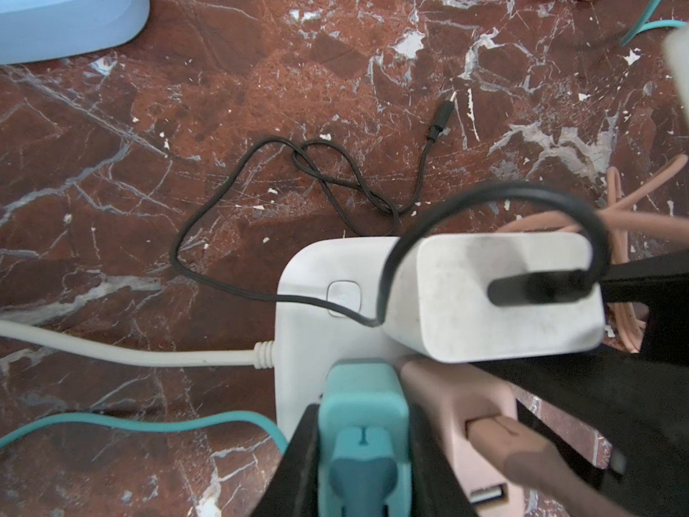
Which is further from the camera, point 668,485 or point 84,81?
point 84,81

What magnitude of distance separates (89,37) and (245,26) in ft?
0.251

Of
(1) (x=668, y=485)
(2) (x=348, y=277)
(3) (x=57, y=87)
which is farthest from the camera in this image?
(3) (x=57, y=87)

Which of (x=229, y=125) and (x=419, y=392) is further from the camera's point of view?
(x=229, y=125)

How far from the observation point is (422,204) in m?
0.168

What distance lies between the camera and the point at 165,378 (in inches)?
6.11

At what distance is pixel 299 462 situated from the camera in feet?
0.225

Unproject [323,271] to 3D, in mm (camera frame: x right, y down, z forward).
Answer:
(-9, 5, 132)

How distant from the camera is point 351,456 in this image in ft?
0.227

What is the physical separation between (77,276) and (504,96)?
259 mm

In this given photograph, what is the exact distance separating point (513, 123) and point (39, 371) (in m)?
0.287

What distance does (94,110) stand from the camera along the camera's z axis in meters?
0.166

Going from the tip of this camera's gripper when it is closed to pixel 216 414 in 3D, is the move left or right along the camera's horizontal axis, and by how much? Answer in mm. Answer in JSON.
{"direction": "left", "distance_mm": 71}

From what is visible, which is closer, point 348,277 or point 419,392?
point 419,392

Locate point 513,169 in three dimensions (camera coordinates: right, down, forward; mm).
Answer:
(106, -52, 172)

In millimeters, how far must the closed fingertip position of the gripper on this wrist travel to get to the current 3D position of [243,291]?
95

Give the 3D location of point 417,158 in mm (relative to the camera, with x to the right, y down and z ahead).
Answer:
(44, -56, 171)

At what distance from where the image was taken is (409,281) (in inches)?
3.15

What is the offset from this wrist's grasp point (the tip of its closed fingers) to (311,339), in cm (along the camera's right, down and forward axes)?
(-2.1, -1.8, 3.5)

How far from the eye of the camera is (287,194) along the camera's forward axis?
0.166 m

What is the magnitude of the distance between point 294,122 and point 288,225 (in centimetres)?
5.6

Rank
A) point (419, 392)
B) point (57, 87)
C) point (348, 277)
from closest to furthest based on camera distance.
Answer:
point (419, 392), point (348, 277), point (57, 87)

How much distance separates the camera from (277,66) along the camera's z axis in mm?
172

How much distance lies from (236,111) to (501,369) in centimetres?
17.7

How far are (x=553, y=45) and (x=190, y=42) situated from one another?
0.227m

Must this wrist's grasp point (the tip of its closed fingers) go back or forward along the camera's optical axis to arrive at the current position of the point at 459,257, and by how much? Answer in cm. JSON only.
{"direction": "back", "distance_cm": 1.9}

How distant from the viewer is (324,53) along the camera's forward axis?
0.572 feet
